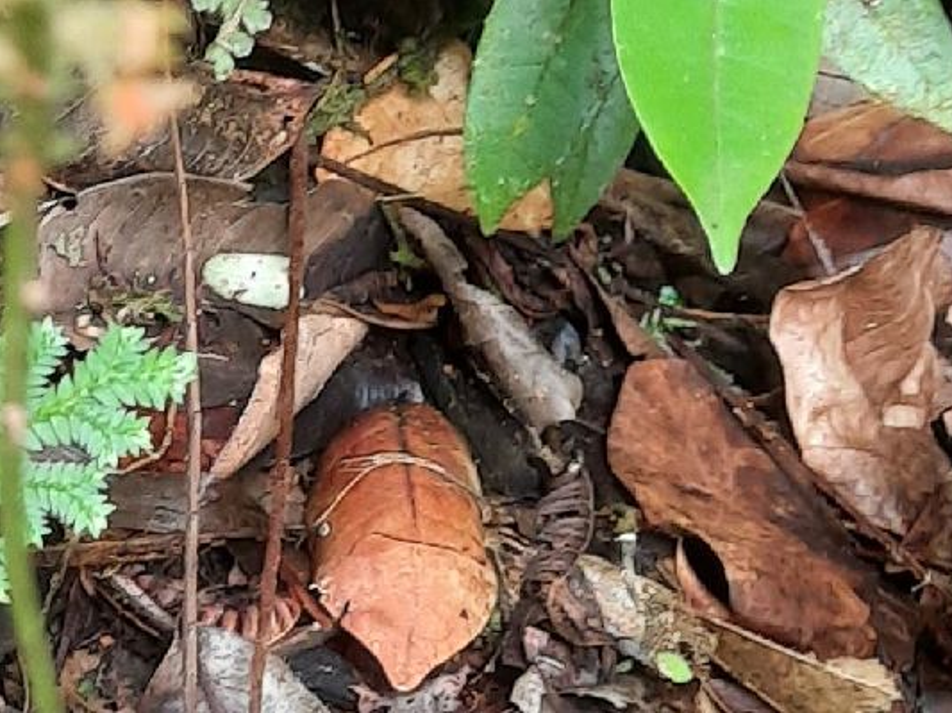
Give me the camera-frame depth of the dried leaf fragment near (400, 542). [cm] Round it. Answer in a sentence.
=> The dried leaf fragment near (400, 542) sits 57 cm from the camera.
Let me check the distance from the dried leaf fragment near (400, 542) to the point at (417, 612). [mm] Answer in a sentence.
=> The estimated distance from the point at (417, 612) to the dried leaf fragment near (400, 542) is 16 mm.
